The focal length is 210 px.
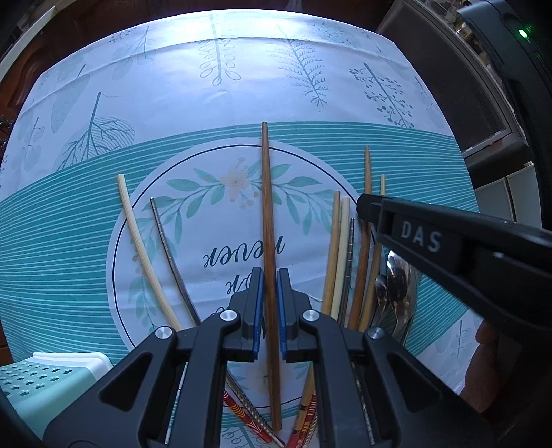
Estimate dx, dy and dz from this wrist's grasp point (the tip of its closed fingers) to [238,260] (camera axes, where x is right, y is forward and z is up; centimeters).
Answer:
(-1.9, 0.0, 0.8)

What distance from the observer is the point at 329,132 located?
16.3 cm

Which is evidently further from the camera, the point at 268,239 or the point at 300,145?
the point at 300,145

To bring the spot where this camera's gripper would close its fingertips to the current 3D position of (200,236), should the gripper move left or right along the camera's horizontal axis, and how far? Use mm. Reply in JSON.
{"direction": "left", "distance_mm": 43}

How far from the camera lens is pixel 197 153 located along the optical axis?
0.459 ft

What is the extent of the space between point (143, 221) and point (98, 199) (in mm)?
46

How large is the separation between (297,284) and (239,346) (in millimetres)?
75

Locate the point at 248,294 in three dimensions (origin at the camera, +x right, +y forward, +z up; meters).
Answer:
(-0.010, 0.094, -0.036)

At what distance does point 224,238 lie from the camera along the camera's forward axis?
13.2cm

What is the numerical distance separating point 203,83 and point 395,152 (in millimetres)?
191

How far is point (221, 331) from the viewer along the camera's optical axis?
0.223ft

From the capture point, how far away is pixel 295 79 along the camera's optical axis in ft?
0.563

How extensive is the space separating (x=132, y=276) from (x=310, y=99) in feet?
0.660

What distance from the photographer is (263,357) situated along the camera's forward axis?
4.75 inches

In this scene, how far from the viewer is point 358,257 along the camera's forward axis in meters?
0.143

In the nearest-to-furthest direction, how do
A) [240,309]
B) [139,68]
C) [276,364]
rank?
[240,309], [276,364], [139,68]

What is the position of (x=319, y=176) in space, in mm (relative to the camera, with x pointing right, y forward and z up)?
(37, 152, 30)

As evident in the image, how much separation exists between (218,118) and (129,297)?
5.73 inches

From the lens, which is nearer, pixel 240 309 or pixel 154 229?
pixel 240 309

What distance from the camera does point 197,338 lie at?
62mm

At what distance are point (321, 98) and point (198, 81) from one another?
0.113 m

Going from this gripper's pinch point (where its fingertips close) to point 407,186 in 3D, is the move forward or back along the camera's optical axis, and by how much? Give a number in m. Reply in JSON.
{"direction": "forward", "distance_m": 0.037}

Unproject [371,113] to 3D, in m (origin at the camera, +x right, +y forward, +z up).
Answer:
(0.103, 0.179, 0.105)

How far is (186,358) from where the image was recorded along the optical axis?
61 millimetres

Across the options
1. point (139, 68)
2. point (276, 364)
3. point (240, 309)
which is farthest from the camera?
point (139, 68)

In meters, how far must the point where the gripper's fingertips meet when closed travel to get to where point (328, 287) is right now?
0.042
